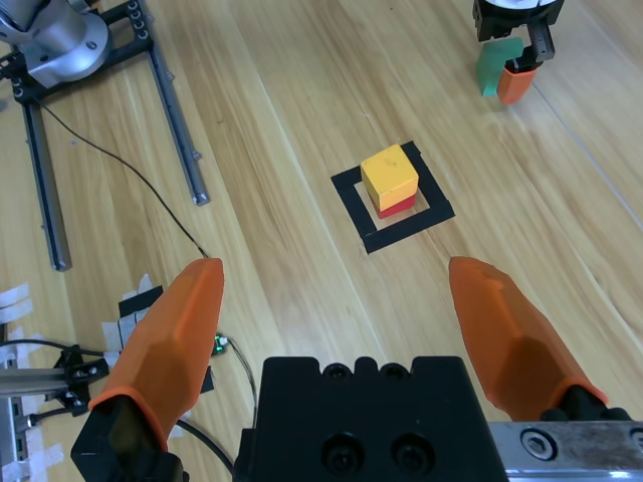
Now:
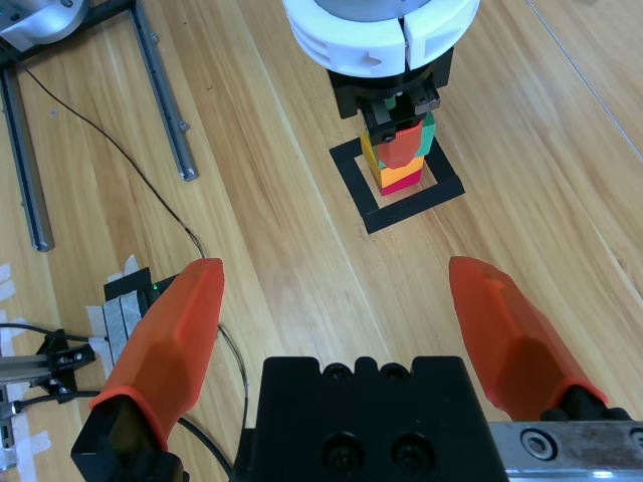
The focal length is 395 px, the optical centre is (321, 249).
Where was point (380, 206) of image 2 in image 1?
[378, 228]
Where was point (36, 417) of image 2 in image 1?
[50, 429]
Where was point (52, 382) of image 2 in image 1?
[68, 395]
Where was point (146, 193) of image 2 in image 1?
[160, 216]
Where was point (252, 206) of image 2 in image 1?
[260, 228]
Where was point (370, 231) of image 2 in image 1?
[369, 251]
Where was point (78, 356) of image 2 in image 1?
[93, 370]
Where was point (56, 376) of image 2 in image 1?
[72, 389]
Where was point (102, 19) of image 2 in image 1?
[122, 59]
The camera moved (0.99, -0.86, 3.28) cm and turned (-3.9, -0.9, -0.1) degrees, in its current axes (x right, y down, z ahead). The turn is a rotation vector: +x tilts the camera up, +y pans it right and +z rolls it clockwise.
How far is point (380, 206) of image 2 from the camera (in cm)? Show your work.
In image 1: (378, 228)
Lens distortion: small
With the camera's turn undone = (378, 228) rotated by (3.9, 0.9, 0.1) degrees = (385, 201)
Parallax in x = 385 - 380 = 5 px, too small to triangulate
Depth ≈ 39.2 cm
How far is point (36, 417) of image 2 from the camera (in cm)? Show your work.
In image 1: (50, 429)
Lens distortion: small
With the camera's turn undone = (50, 429) rotated by (3.9, 0.9, 0.1) degrees = (66, 395)
Parallax in x = 66 - 36 = 30 px
Pixels from centre = 66 - 321 = -255 px
Depth = (focal length · move right - pixels from centre · move ahead) / parallax = (395 · 0.99 - (-255) · 3.28) / 30 = (391.05 - (-836.4)) / 30 = 1227.45 / 30 = 40.9 cm
